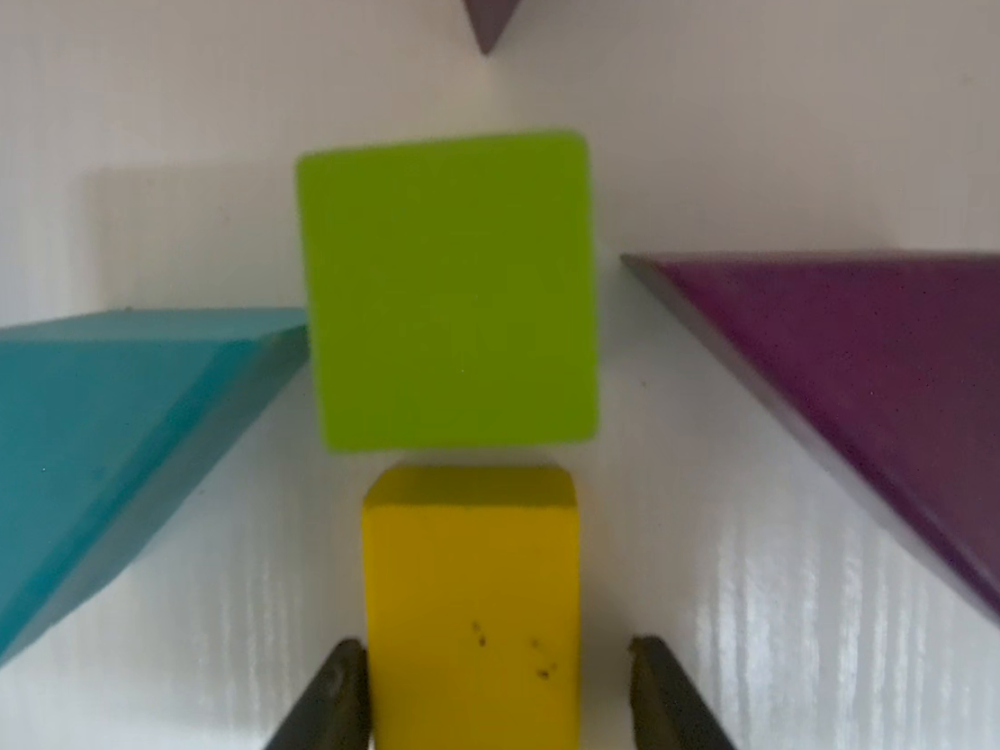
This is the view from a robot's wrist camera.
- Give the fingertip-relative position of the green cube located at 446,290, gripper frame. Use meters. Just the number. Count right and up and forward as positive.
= (-0.006, +0.062, +0.000)
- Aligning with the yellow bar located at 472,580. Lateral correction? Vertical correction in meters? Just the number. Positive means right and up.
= (-0.003, +0.022)
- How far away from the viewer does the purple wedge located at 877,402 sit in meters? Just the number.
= 0.066
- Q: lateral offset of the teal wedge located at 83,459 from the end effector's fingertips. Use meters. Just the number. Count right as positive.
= -0.050
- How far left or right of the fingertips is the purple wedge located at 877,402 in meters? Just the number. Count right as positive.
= +0.041
